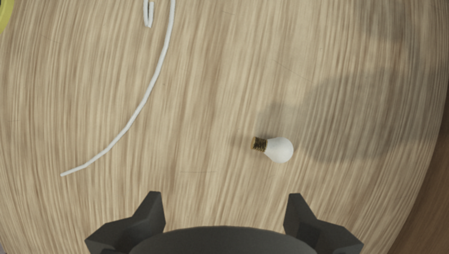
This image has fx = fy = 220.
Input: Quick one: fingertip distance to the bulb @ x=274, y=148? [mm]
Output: 110 mm
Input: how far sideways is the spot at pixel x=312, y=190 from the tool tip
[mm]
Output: right 105 mm
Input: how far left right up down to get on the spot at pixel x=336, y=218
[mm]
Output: right 151 mm, then down 116 mm
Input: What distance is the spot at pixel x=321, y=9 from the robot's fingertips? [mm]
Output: 225 mm
